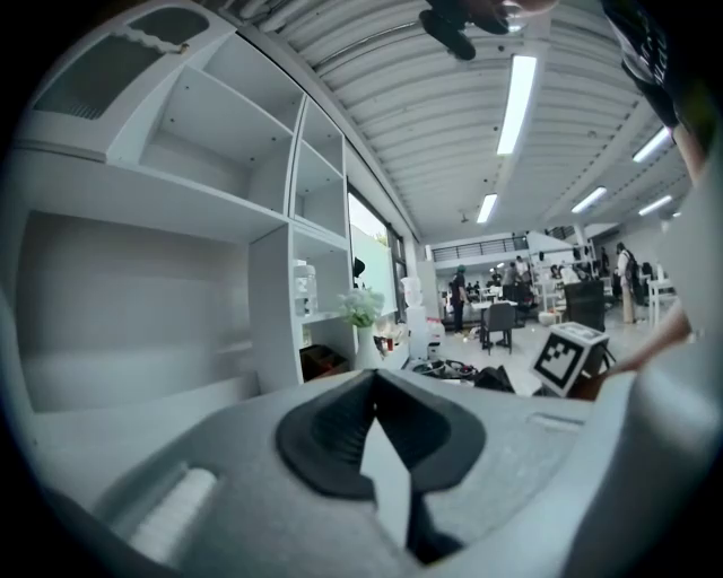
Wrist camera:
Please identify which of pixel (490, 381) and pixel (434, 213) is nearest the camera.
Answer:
Pixel (490, 381)
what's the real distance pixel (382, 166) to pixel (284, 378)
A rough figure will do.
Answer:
2.5 metres
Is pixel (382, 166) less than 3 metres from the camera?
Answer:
Yes
